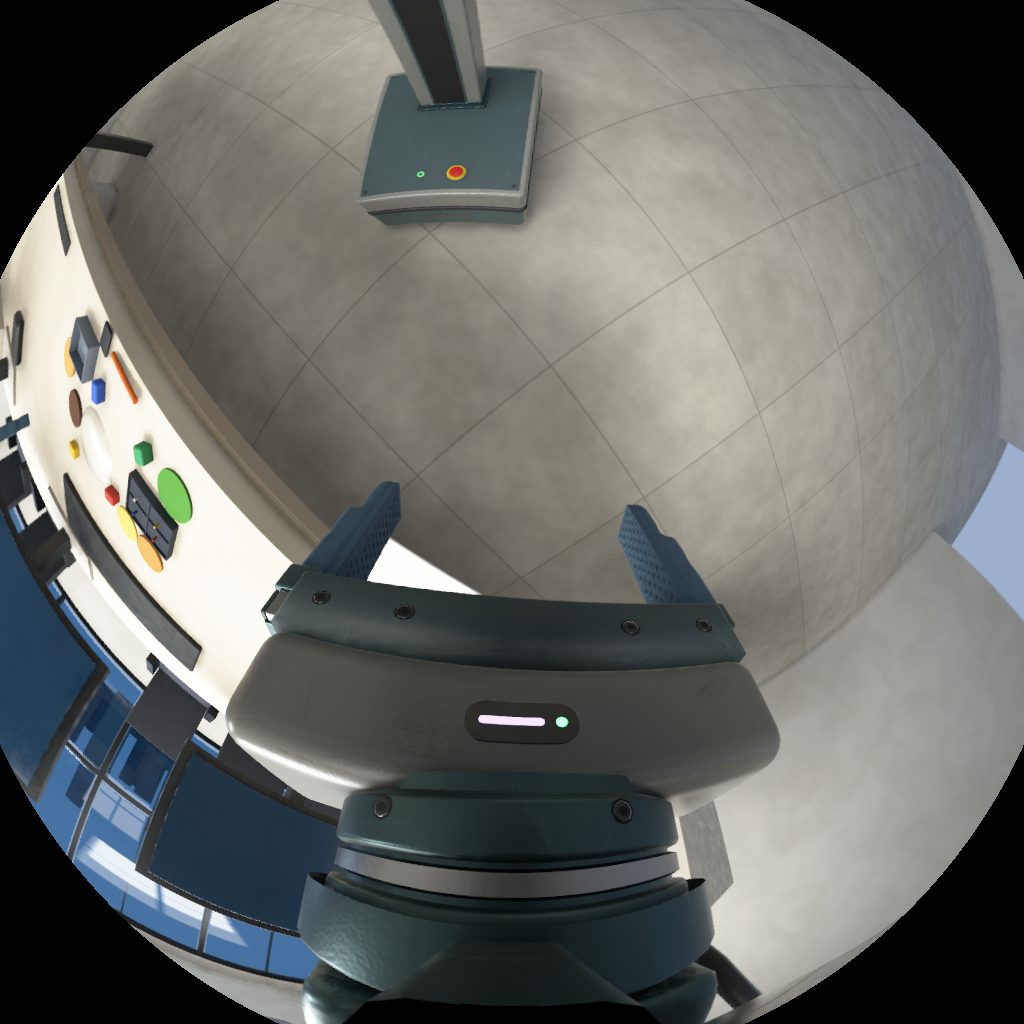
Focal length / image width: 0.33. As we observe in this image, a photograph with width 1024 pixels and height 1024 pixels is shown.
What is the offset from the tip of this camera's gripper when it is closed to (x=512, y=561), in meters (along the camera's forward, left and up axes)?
(1.203, -0.002, -0.202)

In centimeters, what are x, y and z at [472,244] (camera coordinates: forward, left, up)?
(81.3, 12.2, 82.3)

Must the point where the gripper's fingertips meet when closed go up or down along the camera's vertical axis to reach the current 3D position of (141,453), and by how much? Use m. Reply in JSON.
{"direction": "up", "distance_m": 0.097}

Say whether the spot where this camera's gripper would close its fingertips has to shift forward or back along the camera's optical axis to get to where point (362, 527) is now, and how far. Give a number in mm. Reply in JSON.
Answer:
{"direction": "back", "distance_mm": 45}

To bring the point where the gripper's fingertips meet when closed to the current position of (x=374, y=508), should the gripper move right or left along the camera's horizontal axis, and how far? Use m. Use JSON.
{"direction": "left", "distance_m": 0.057}

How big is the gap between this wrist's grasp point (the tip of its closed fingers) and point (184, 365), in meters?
0.67

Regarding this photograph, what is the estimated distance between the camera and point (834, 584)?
59.23 inches

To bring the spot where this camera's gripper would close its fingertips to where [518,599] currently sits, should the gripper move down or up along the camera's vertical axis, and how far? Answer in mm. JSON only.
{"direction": "down", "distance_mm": 21}

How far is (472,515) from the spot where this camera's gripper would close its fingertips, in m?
1.11

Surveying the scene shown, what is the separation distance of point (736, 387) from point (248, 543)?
1466 mm

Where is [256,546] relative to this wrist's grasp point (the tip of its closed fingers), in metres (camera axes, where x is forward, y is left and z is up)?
(0.262, 0.402, -0.055)

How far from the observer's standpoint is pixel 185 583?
1.587ft

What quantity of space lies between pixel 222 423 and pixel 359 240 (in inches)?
32.65

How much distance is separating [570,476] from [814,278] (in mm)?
1382

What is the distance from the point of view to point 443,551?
1.35 meters

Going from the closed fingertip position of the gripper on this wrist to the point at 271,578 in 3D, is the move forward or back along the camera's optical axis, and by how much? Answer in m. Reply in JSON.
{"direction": "forward", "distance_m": 0.292}

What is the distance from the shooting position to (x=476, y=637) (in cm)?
6.5

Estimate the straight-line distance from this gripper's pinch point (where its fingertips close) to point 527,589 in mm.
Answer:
1320

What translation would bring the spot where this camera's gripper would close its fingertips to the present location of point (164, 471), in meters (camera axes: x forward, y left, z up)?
(0.190, 0.588, 0.068)

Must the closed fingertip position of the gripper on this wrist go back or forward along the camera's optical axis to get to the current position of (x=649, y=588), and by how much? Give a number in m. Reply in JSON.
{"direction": "back", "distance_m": 0.038}
